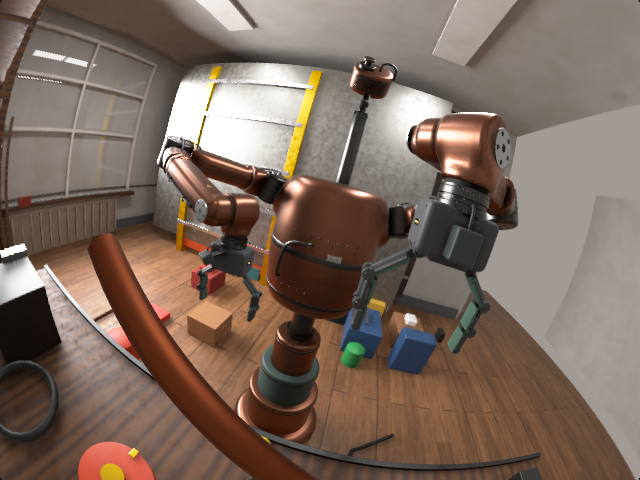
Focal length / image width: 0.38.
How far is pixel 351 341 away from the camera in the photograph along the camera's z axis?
7.090 feet

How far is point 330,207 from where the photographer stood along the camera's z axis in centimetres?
71.0

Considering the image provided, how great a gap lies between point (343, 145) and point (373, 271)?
259.2cm

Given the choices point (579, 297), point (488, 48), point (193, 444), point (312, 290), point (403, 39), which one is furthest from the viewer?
point (579, 297)

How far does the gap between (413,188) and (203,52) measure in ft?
12.579

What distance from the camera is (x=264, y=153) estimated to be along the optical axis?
9.133ft

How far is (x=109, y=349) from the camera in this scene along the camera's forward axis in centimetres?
53.0

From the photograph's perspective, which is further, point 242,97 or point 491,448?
point 242,97

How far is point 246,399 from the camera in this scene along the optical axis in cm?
120.3

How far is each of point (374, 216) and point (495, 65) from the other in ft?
7.740

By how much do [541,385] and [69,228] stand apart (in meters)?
6.941

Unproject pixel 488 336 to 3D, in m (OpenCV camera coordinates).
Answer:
(2.758, 1.580, 3.039)

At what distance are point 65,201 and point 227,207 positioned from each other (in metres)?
3.646

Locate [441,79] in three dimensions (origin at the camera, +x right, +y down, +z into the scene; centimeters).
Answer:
(149.6, -197.6, 223.2)

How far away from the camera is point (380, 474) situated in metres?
0.417

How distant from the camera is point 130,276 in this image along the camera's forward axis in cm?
17.5

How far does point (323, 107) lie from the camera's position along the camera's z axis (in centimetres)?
253.9

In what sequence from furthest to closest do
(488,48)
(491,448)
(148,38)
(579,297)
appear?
(579,297)
(148,38)
(488,48)
(491,448)

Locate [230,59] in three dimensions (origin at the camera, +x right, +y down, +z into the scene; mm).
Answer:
(-1487, -2999, 3012)

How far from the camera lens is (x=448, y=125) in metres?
0.226

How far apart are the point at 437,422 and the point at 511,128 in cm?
387.9

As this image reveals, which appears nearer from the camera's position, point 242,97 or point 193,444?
point 193,444
